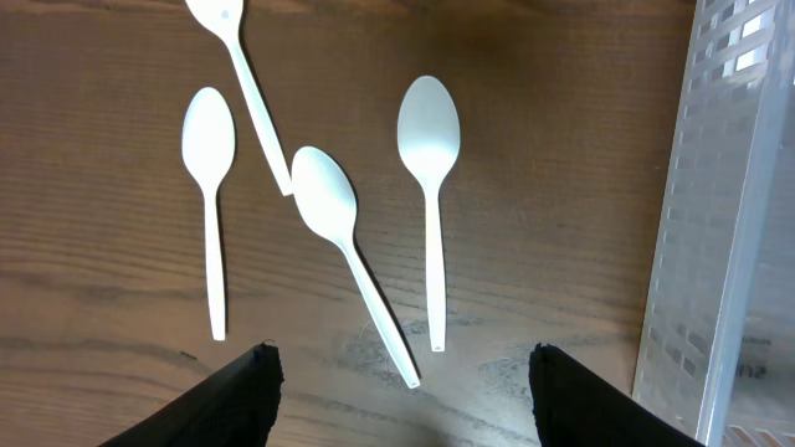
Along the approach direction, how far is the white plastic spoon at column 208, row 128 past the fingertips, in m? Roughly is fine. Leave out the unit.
0.19

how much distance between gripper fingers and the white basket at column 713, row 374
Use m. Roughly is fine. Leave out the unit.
0.14

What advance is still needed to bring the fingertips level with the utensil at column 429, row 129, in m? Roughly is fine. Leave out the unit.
0.17

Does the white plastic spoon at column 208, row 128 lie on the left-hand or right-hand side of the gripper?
left

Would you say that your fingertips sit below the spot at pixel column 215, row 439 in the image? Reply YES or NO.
NO

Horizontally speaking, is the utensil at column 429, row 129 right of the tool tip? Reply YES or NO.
YES

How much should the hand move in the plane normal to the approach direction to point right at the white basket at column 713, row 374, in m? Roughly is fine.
0.12 to the right, 0.05 down

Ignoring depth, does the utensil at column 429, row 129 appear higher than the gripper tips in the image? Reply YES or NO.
YES

